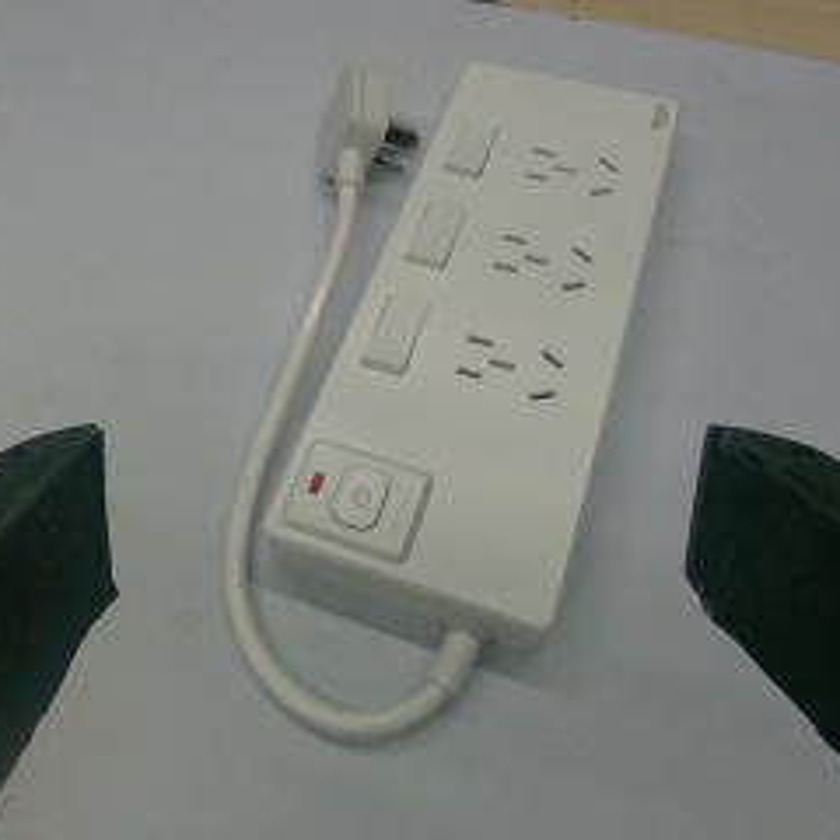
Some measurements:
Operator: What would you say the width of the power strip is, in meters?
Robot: About 0.083 meters.
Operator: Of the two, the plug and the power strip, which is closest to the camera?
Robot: The power strip.
